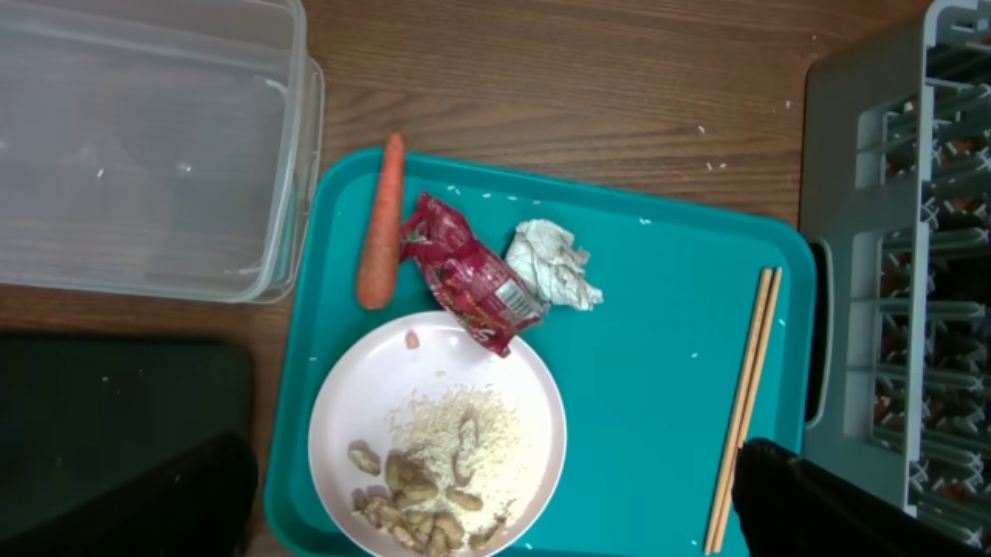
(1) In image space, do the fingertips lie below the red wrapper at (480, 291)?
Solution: yes
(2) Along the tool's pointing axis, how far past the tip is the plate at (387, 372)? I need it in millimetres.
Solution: 236 mm
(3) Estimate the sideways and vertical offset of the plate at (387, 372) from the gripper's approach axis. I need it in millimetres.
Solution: 81 mm left, 155 mm down
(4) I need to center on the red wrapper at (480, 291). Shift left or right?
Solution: left
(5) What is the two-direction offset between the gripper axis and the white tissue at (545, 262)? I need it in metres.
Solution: 0.036 m right, 0.077 m down
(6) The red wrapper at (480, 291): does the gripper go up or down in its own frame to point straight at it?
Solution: down
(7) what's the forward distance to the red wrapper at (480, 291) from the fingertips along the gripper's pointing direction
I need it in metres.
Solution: 0.260 m
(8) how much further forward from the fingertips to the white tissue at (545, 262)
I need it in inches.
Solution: 10.3 in
